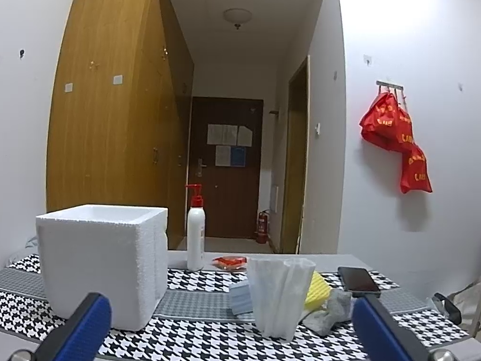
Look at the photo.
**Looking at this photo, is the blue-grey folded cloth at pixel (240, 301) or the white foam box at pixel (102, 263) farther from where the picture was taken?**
the blue-grey folded cloth

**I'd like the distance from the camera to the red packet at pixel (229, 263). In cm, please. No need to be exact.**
68cm

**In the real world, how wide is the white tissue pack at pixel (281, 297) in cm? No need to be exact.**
8cm

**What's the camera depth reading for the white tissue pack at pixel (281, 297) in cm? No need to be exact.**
39cm

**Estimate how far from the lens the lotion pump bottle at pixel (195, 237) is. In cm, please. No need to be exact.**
66cm

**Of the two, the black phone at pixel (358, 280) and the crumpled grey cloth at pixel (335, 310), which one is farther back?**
the black phone

